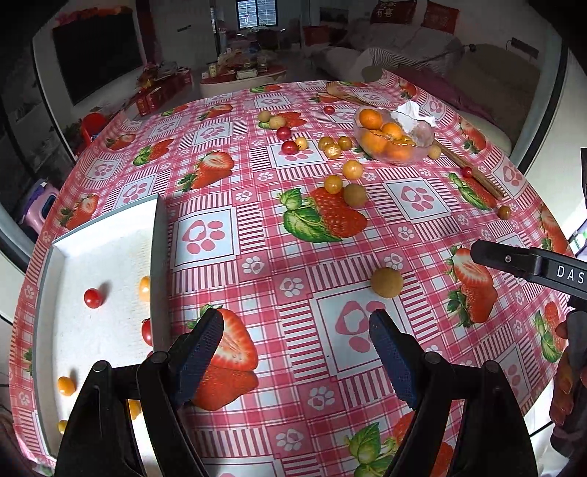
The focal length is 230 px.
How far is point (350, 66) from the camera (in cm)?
131.1
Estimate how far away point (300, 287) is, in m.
0.189
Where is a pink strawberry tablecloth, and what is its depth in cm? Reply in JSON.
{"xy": [294, 228], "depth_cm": 22.3}
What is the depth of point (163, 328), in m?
0.153
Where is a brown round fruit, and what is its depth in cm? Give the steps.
Pixel: (386, 281)
Edge pixels: (380, 296), (393, 268)
Apparent size = sqrt((393 - 380)^2 + (296 - 268)^2) = 31 px
Physical size: about 2.4 cm
Distance from the camera = focal length * physical size / apparent size = 230 * 2.4 / 31 = 17.8 cm
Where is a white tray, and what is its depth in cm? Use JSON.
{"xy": [106, 257], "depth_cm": 20.3}
